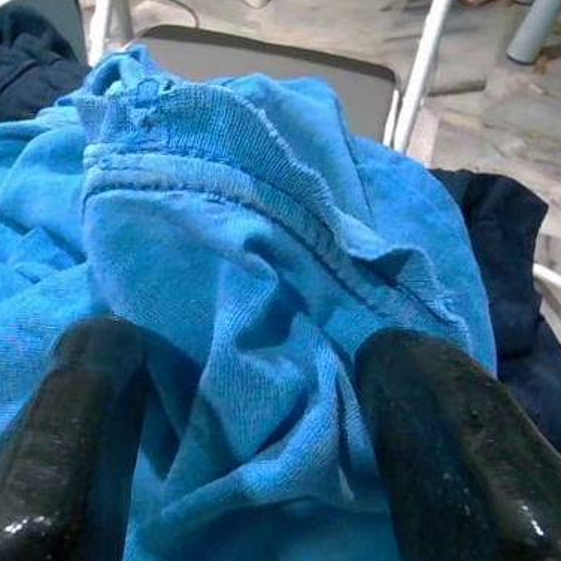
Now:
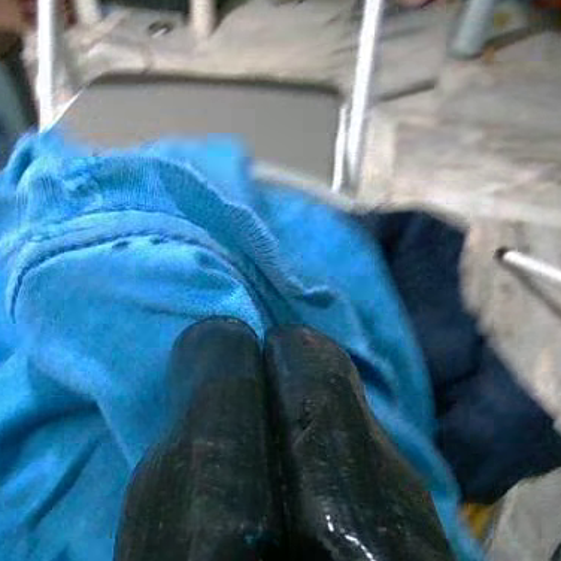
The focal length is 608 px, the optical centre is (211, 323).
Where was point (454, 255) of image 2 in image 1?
[527, 232]
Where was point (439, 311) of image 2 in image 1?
[506, 283]
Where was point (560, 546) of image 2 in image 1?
hidden
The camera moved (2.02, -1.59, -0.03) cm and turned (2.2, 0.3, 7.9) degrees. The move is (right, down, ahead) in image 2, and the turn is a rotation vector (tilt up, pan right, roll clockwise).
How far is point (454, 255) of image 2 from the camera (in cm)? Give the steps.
In image 1: (527, 232)
Lens distortion: small
Corrected for the turn = (527, 232) rotated by (-2.2, -0.3, -7.9) degrees = (507, 214)
Disparity in x = 507 - 454 = 53 px
Pixels from centre = 507 - 211 = 296 px
Depth = (focal length · move right - pixels from centre · move ahead) / disparity = (608 · 2.02 - 296 · (-0.03)) / 53 = (1228.16 - (-8.88)) / 53 = 1237.04 / 53 = 23.3 cm
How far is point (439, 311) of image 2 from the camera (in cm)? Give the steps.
In image 1: (506, 283)
Lens distortion: small
Corrected for the turn = (506, 283) rotated by (-2.2, -0.3, -7.9) degrees = (495, 267)
Disparity in x = 495 - 439 = 56 px
Pixels from centre = 495 - 211 = 284 px
Depth = (focal length · move right - pixels from centre · move ahead) / disparity = (608 · 2.02 - 284 · (-0.03)) / 56 = (1228.16 - (-8.52)) / 56 = 1236.68 / 56 = 22.1 cm
